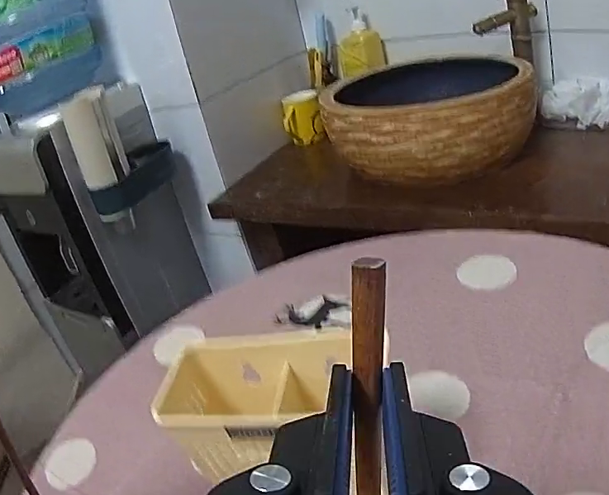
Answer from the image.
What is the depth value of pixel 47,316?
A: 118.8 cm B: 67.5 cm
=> A
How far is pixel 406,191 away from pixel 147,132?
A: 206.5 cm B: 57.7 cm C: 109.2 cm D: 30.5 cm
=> B
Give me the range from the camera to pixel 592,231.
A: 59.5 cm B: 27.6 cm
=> A
